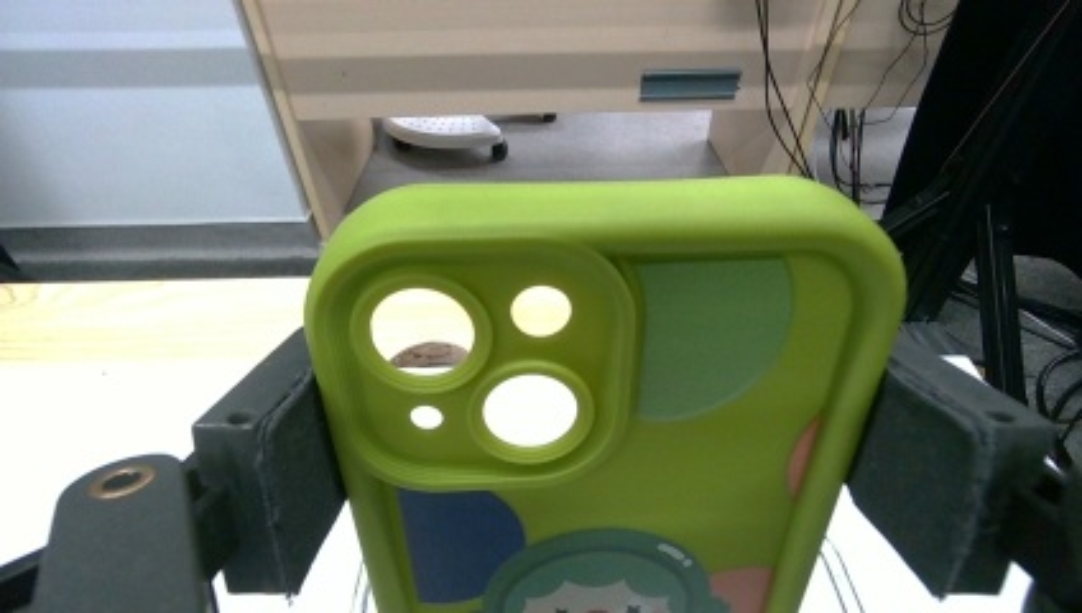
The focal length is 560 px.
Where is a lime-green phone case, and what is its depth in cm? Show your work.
Location: (600, 422)
Endpoints: (322, 394), (874, 394)
Apparent size = 874 - 322 = 552 px
Physical size ≈ 7.5 cm
Distance from the camera = focal length × physical size / apparent size = 560 × 7.5 / 552 = 7.6 cm
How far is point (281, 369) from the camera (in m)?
0.076
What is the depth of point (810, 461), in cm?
8.2
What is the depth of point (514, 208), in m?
0.068
